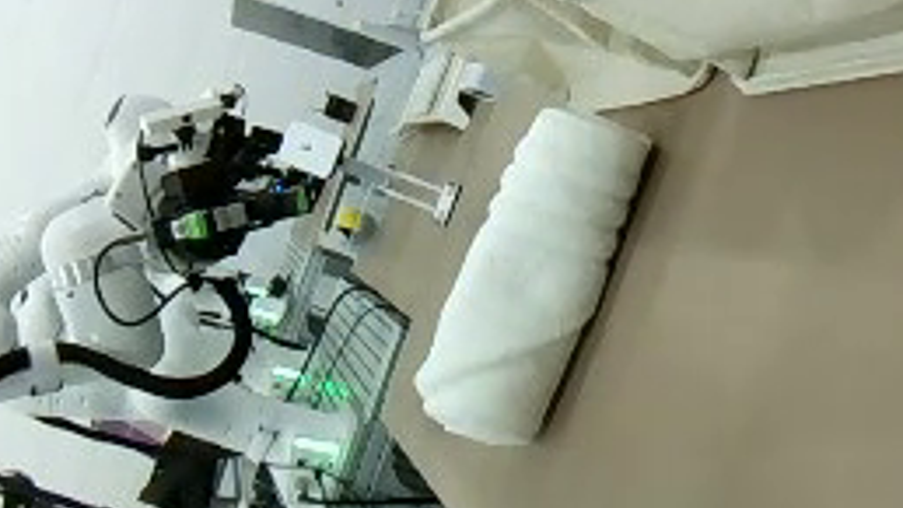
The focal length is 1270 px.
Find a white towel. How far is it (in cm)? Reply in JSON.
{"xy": [533, 282], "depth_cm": 74.7}
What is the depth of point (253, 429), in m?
2.412
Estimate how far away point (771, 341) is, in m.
0.553
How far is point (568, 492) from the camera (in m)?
0.707
